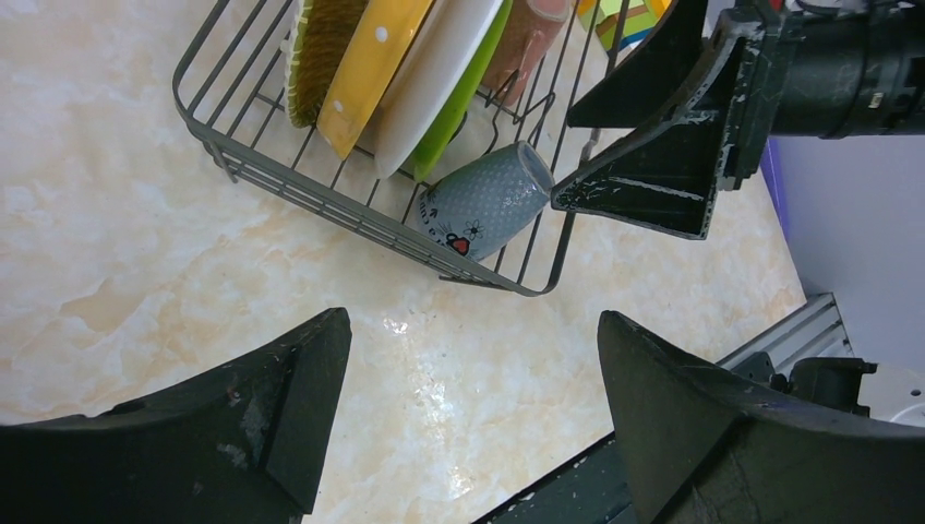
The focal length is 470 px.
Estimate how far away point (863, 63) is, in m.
0.205
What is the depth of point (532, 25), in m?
0.364
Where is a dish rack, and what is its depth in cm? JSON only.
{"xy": [232, 109], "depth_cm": 34.9}
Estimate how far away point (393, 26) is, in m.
0.225
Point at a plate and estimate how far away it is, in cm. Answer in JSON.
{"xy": [464, 21], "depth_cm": 22.6}
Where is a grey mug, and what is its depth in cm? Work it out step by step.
Pixel: (477, 207)
Endpoints: (461, 167), (510, 239)
Size in the image = √((510 − 461)² + (239 − 167)²) = 87 px
Physical size ≈ 6.1 cm
Distance from the camera = focal length × physical size / size in the image = 470 × 6.1 / 87 = 33.0 cm
